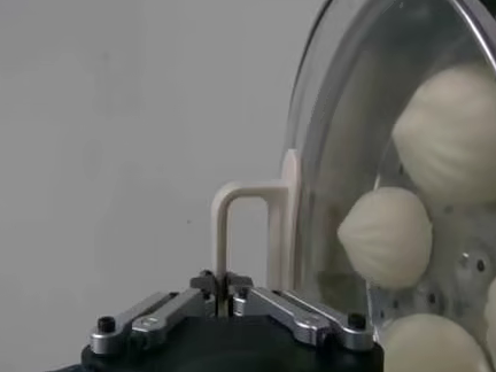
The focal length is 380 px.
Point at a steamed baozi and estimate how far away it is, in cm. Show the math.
Location: (384, 232)
Edges: (366, 194), (412, 284)
Span in the image = √((412 - 366)² + (284 - 194)²) = 101 px
Actual span ≈ 7.2 cm
Distance = focal length · actual span / span in the image = 380 · 7.2 / 101 = 27.1 cm
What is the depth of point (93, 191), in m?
0.556
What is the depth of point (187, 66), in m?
0.530
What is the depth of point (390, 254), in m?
0.263
